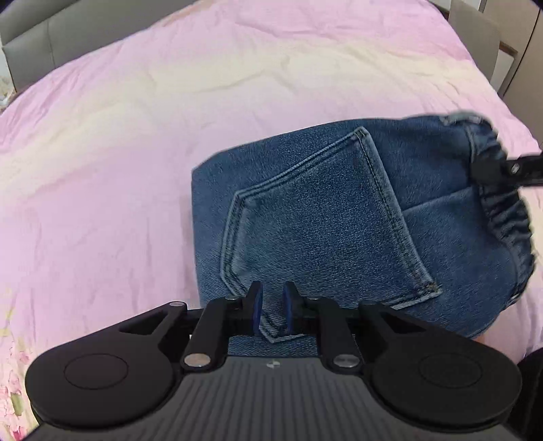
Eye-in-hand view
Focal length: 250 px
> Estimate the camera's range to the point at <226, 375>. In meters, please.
Around 0.054 meters.
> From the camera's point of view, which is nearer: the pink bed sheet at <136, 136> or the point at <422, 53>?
The pink bed sheet at <136, 136> is in front.
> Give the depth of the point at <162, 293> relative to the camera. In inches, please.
That's 8.9 inches.
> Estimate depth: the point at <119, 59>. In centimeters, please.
It's about 41.9 centimeters away.
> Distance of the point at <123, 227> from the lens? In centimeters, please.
Close to 25.6 centimeters.
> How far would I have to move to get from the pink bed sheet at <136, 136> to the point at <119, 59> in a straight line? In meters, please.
About 0.342 meters.
